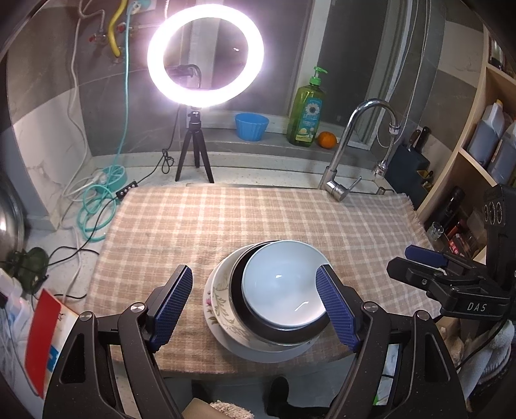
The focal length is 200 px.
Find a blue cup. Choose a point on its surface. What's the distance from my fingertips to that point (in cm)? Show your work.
Where the fingertips would meet: at (254, 265), depth ~ 13.1 cm
Blue cup: at (252, 125), depth ~ 55.7 cm
Forward = object depth - fingertip depth = 55.7 - 13.1 = 42.6 cm
Right of the fingertips ~ -0.7 cm
Down from the fingertips ~ -30.1 cm
Total distance = sqrt(forward**2 + right**2 + down**2) = sqrt(42.6**2 + (-0.7)**2 + (-30.1)**2) = 52.2 cm
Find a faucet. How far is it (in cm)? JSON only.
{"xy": [342, 145], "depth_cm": 46.6}
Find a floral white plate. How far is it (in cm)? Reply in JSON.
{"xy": [218, 300], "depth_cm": 26.4}
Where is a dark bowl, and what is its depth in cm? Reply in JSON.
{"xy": [255, 325], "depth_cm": 18.9}
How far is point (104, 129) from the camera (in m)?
0.468
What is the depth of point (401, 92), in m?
0.516
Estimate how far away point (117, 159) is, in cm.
54.0
